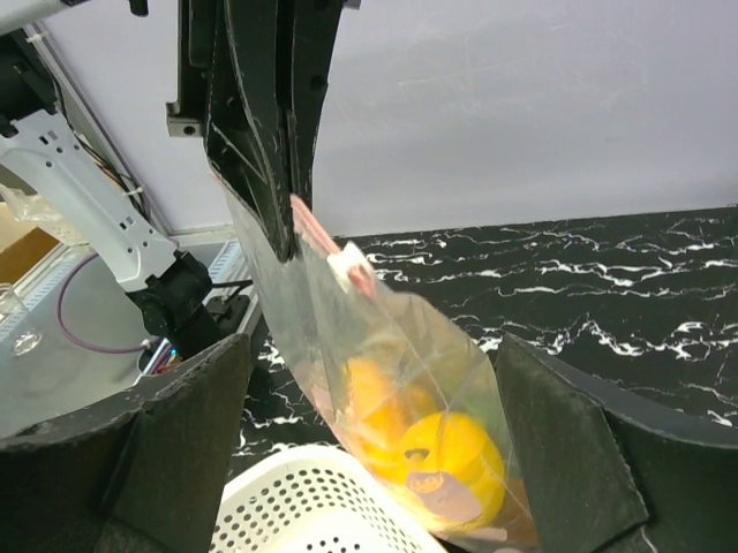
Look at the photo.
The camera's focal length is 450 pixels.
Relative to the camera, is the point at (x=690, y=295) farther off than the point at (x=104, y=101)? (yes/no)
No
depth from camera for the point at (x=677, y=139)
24.4 in
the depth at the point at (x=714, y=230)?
22.9 in
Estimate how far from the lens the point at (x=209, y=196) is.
33.1 in
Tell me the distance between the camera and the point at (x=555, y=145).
25.9 in
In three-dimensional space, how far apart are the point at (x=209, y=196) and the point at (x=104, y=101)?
8.8 in
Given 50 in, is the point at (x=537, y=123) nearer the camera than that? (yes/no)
Yes
